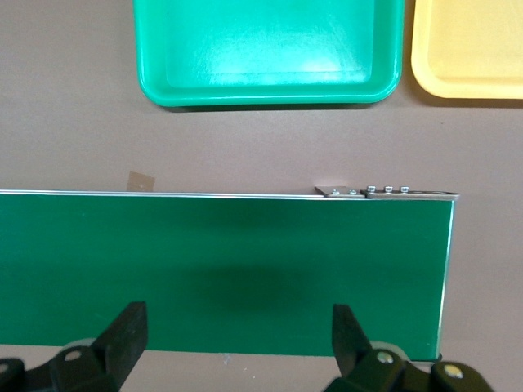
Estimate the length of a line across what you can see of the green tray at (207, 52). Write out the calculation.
Actual size ≈ 25.0 cm
Edge pixels: (137, 53), (400, 53)
Apparent size = 400 - 137 = 263 px
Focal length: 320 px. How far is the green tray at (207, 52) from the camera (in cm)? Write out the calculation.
Depth = focal length * actual size / apparent size = 320 * 25.0 / 263 = 30.4 cm
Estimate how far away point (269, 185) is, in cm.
34.0
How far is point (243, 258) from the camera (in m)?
0.280
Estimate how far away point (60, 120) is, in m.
0.341
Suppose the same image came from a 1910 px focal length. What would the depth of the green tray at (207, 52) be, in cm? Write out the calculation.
Depth = focal length * actual size / apparent size = 1910 * 25.0 / 263 = 181.6 cm
